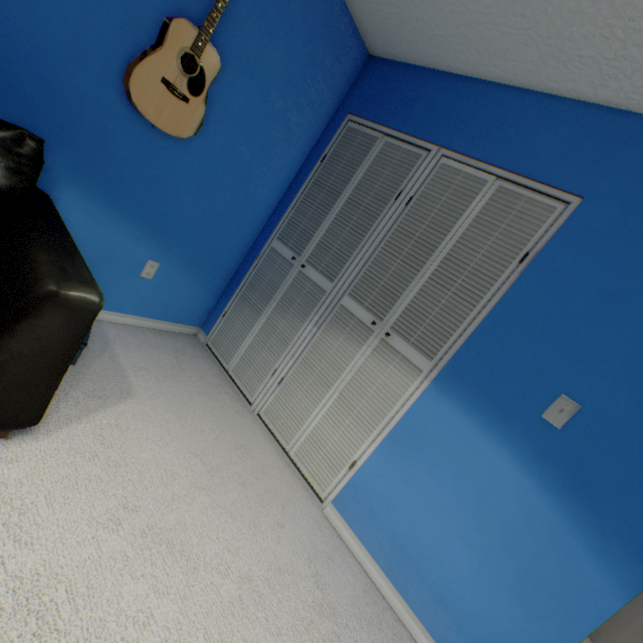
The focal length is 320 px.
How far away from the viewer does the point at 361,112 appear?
7.33ft

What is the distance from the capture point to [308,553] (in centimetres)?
158

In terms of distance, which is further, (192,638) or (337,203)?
(337,203)

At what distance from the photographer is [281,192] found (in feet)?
8.12

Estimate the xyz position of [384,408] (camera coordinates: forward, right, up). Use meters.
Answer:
(1.80, 0.35, -0.49)

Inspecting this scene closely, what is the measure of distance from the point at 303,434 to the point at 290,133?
80.3 inches

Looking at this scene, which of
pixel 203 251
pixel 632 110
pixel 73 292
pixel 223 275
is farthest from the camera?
pixel 223 275

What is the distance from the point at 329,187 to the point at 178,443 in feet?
6.16

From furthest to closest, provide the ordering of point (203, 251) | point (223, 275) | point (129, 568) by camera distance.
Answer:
point (223, 275), point (203, 251), point (129, 568)

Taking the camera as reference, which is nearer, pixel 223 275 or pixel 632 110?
pixel 632 110

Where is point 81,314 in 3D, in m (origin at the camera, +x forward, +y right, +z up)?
(1.05, -0.78, 0.02)

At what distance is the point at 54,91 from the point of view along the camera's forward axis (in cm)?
141

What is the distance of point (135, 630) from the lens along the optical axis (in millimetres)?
968

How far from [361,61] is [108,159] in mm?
1800

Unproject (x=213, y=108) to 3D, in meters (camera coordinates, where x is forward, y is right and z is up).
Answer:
(1.84, -0.62, 1.22)

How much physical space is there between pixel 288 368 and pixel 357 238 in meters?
0.98

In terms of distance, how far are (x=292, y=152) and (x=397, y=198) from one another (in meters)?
0.89

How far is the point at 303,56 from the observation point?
6.54 feet

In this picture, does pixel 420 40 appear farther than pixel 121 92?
Yes

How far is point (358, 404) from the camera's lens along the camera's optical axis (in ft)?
6.20

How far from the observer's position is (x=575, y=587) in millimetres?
1271

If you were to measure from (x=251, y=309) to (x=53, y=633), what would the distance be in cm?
187

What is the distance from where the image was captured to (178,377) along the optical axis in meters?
2.13
